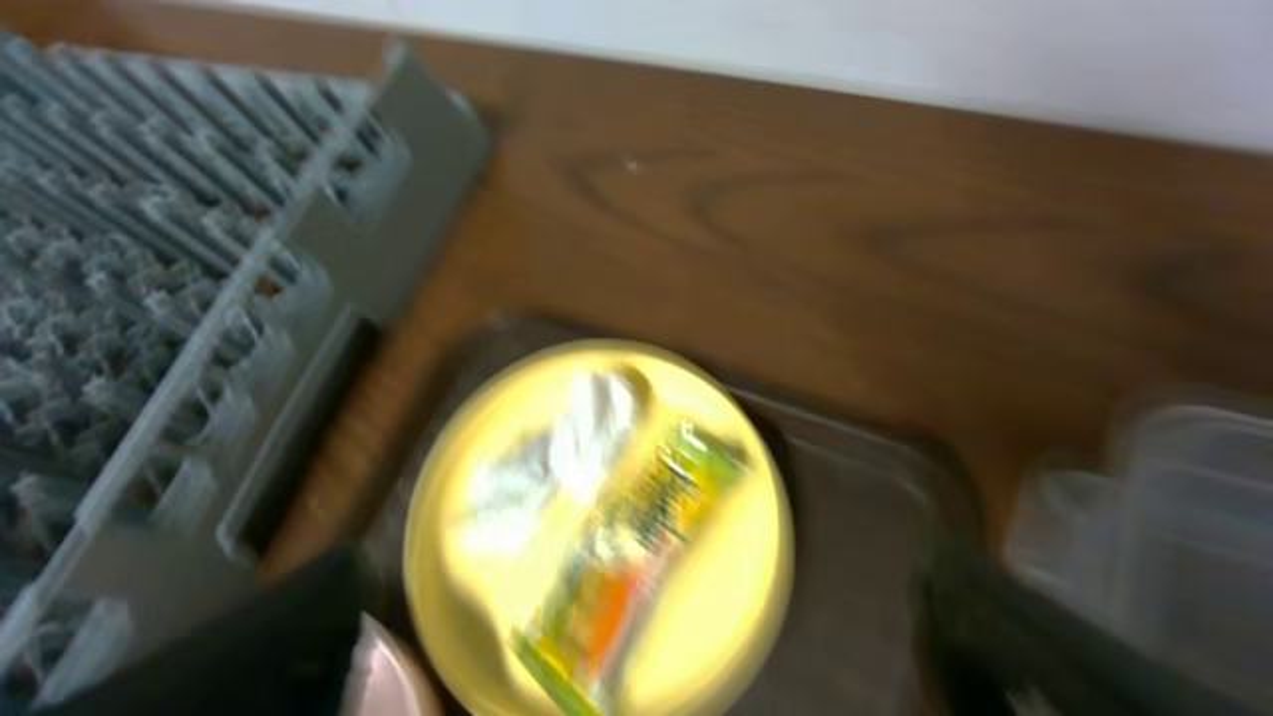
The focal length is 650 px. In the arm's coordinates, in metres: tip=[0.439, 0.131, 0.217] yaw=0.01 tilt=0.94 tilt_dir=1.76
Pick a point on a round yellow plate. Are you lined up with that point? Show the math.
Round yellow plate: pixel (474, 593)
Spot straight below the gripper: (746, 661)
Error right in the picture ~ -0.131 m
Error up in the picture ~ 0.031 m
Picture right, in the arm's axes = (cos(yaw), sin(yaw)) = (cos(0.01), sin(0.01)) = (1.000, 0.010)
Picture up, in the arm's axes = (-sin(yaw), cos(yaw)) = (-0.010, 1.000)
Move = error right * picture right + error up * picture up = -0.131 * (1.000, 0.010) + 0.031 * (-0.010, 1.000) = (-0.131, 0.030) m
Target = tip + move = (0.439, 0.131) + (-0.131, 0.030) = (0.308, 0.161) m
Length of the move = sqrt((-0.131)**2 + 0.030**2) = 0.134 m
Lined up (within 0.02 m)? 0.134 >= 0.02, so no
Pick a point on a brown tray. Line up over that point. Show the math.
Brown tray: pixel (882, 494)
Spot straight below the gripper: (746, 661)
Error right in the picture ~ 0.068 m
Error up in the picture ~ 0.070 m
Picture right, in the arm's axes = (cos(yaw), sin(yaw)) = (cos(0.01), sin(0.01)) = (1.000, 0.010)
Picture up, in the arm's axes = (-sin(yaw), cos(yaw)) = (-0.010, 1.000)
Move = error right * picture right + error up * picture up = 0.068 * (1.000, 0.010) + 0.070 * (-0.010, 1.000) = (0.067, 0.071) m
Target = tip + move = (0.439, 0.131) + (0.067, 0.071) = (0.506, 0.202) m
Length of the move = sqrt(0.067**2 + 0.071**2) = 0.098 m
Already lined up (within 0.02 m)? 0.098 >= 0.02, so no
